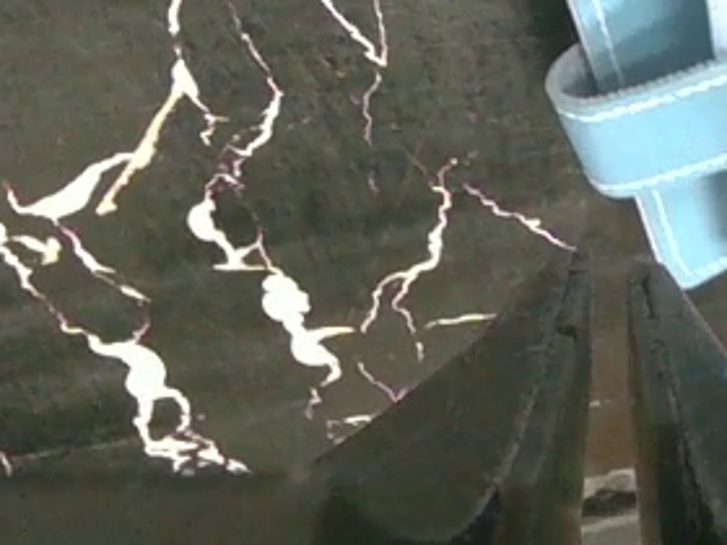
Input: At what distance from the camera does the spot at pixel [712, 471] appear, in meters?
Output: 0.076
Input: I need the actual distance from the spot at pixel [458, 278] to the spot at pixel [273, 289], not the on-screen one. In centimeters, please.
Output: 3.6
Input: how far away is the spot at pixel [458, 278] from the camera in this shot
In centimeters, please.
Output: 23.5
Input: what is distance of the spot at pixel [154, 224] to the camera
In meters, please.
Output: 0.218
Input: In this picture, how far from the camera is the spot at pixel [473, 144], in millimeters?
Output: 209
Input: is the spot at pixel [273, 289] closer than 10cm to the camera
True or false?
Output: False
